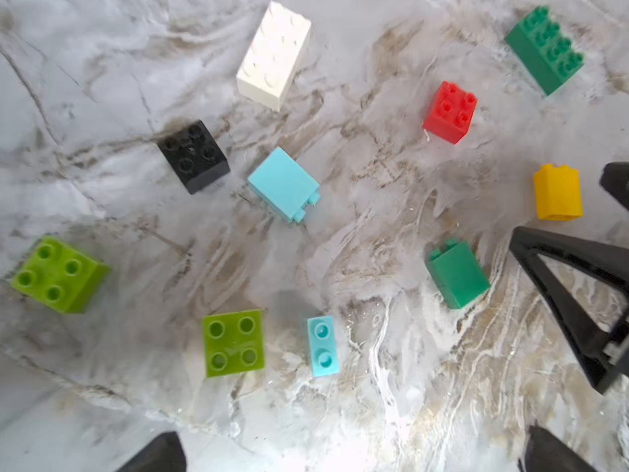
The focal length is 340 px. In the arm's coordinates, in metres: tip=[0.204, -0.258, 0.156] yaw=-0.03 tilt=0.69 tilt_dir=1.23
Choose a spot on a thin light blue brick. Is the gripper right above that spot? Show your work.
Thin light blue brick: pixel (323, 345)
Where the gripper would land: (300, 371)
Error right in the picture ~ 0.009 m
Error up in the picture ~ 0.018 m
Picture right, in the arm's axes = (cos(yaw), sin(yaw)) = (cos(-0.03), sin(-0.03)) = (1.000, -0.030)
Picture up, in the arm's axes = (-sin(yaw), cos(yaw)) = (0.030, 1.000)
Move = error right * picture right + error up * picture up = 0.009 * (1.000, -0.030) + 0.018 * (0.030, 1.000) = (0.010, 0.018) m
Target = tip + move = (0.204, -0.258) + (0.010, 0.018) = (0.214, -0.240) m
Length of the move = sqrt(0.010**2 + 0.018**2) = 0.021 m
Lined up (within 0.02 m)? 0.021 >= 0.02, so no
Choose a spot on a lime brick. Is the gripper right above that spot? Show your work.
Lime brick: pixel (235, 342)
Where the gripper would land: (300, 371)
Error right in the picture ~ -0.041 m
Error up in the picture ~ 0.020 m
Picture right, in the arm's axes = (cos(yaw), sin(yaw)) = (cos(-0.03), sin(-0.03)) = (1.000, -0.030)
Picture up, in the arm's axes = (-sin(yaw), cos(yaw)) = (0.030, 1.000)
Move = error right * picture right + error up * picture up = -0.041 * (1.000, -0.030) + 0.020 * (0.030, 1.000) = (-0.040, 0.021) m
Target = tip + move = (0.204, -0.258) + (-0.040, 0.021) = (0.164, -0.237) m
Length of the move = sqrt((-0.040)**2 + 0.021**2) = 0.045 m
Lined up (within 0.02 m)? 0.045 >= 0.02, so no
